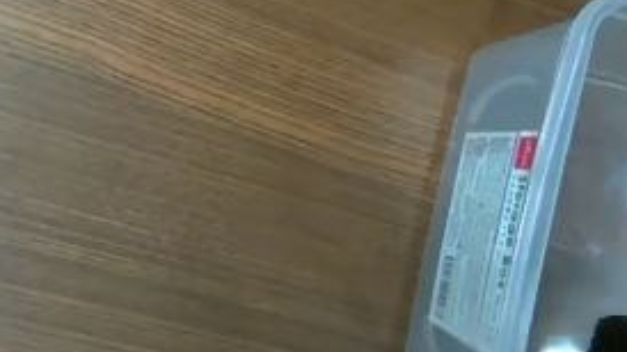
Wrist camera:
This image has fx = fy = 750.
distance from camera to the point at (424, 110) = 34.5 cm
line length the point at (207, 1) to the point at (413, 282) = 15.7 cm
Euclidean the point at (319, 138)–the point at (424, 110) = 5.1 cm
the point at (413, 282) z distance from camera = 35.0 cm
